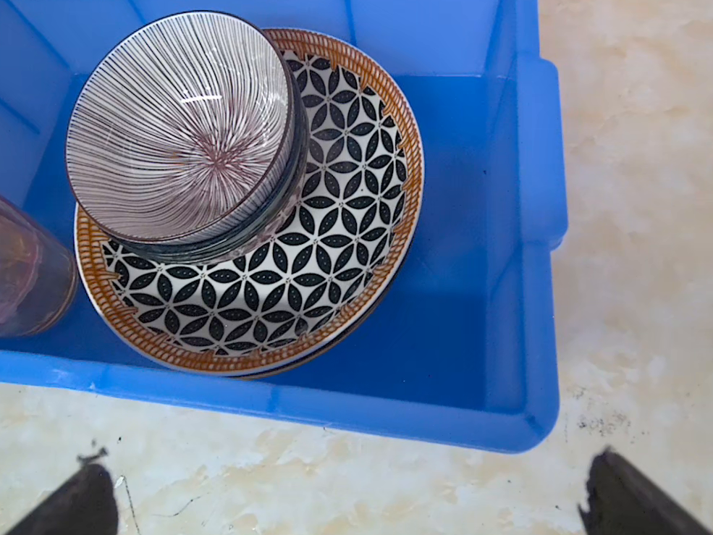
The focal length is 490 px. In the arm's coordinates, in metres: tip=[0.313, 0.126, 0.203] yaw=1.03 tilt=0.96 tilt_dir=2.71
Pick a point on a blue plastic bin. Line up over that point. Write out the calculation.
Blue plastic bin: at (444, 370)
Spot straight below the gripper: (398, 479)
Offset right in the image ≈ 0.030 m
Offset up in the image ≈ 0.051 m
Image right, in the arm's axes = (cos(yaw), sin(yaw)) = (cos(1.03), sin(1.03)) = (0.515, 0.857)
Image up, in the arm's axes = (-sin(yaw), cos(yaw)) = (-0.857, 0.515)
Move = offset right × image right + offset up × image up = 0.030 × (0.515, 0.857) + 0.051 × (-0.857, 0.515) = (-0.028, 0.052) m
New position = tip + move = (0.313, 0.126) + (-0.028, 0.052) = (0.285, 0.178) m
Distance to move = √((-0.028)² + 0.052²) = 0.059 m
Lined up before the move (within 0.02 m)? 0.059 ≥ 0.02, so no
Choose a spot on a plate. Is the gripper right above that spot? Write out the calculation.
Plate: at (247, 316)
Spot straight below the gripper: (398, 479)
Offset right in the image ≈ -0.078 m
Offset up in the image ≈ 0.077 m
Image right, in the arm's axes = (cos(yaw), sin(yaw)) = (cos(1.03), sin(1.03)) = (0.515, 0.857)
Image up, in the arm's axes = (-sin(yaw), cos(yaw)) = (-0.857, 0.515)
Move = offset right × image right + offset up × image up = -0.078 × (0.515, 0.857) + 0.077 × (-0.857, 0.515) = (-0.106, -0.027) m
New position = tip + move = (0.313, 0.126) + (-0.106, -0.027) = (0.207, 0.099) m
Distance to move = √((-0.106)² + (-0.027)²) = 0.109 m
Lined up (within 0.02 m)? 0.109 ≥ 0.02, so no
